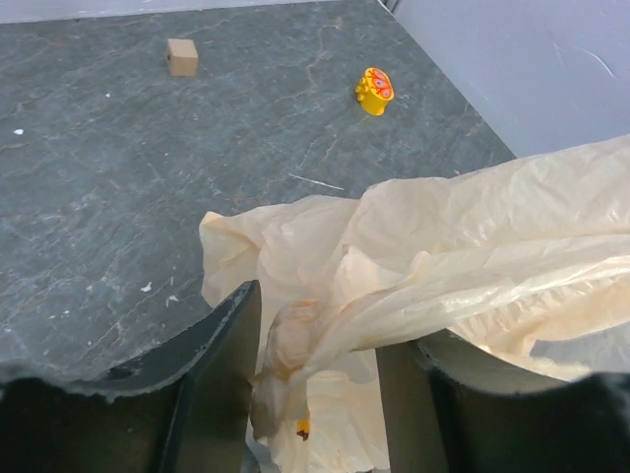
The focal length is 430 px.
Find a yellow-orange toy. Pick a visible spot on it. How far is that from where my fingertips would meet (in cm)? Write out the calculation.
Where the fingertips would meet: pixel (316, 291), depth ≈ 14.9 cm
Yellow-orange toy: pixel (376, 90), depth ≈ 59.6 cm
Ahead = object depth - fingertip depth = 59.6 - 14.9 = 44.7 cm
Right of the fingertips ≈ 7.8 cm
Down from the fingertips ≈ -22.6 cm
Straight-line distance = √(ahead² + right² + down²) = √(44.7² + 7.8² + (-22.6)²) = 50.7 cm
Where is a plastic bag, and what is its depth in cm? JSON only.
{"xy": [448, 236], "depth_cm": 17.1}
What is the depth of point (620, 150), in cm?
14.7
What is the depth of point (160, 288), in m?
0.387
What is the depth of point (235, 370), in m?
0.100
